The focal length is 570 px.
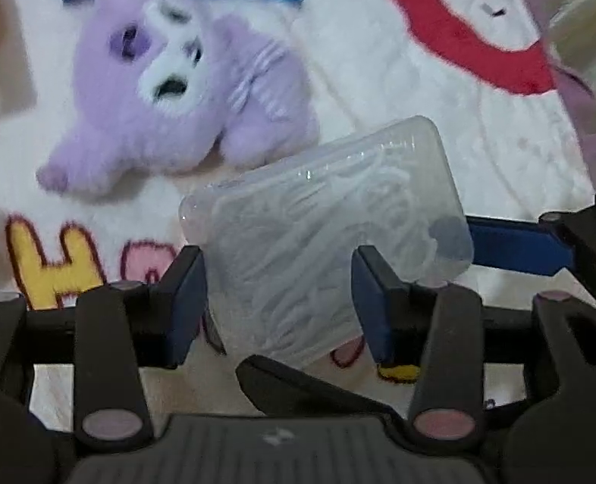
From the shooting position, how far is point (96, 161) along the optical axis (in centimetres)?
17.2

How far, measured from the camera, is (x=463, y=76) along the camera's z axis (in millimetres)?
332

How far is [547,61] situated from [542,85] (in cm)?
2.6

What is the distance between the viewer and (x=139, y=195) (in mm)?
208

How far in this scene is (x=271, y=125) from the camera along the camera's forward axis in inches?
8.36

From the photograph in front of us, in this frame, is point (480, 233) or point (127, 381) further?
point (480, 233)

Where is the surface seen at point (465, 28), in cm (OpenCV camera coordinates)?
(11.3, -13.8, 34.5)

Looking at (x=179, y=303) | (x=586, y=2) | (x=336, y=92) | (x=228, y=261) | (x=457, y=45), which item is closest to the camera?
(x=179, y=303)

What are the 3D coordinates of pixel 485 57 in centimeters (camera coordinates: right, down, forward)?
(12.7, -11.9, 34.9)

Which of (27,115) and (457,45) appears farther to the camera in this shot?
(457,45)

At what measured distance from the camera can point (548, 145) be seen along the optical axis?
36.0 cm

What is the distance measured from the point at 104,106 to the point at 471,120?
0.23m

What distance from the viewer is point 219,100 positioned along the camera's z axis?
19.8 centimetres

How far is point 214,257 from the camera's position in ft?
0.53

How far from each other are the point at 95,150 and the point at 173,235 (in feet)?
0.17

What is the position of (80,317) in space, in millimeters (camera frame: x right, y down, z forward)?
(-37, 14, 92)

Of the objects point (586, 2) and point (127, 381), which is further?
point (586, 2)

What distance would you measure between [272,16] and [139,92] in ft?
0.36

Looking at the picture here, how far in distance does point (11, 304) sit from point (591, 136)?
42.0cm

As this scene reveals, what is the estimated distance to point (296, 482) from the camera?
0.185 ft

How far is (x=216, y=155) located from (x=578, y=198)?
264 mm

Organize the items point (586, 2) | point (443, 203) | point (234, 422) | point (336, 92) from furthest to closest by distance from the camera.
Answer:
point (586, 2) > point (336, 92) > point (443, 203) > point (234, 422)

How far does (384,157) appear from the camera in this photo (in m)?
0.18
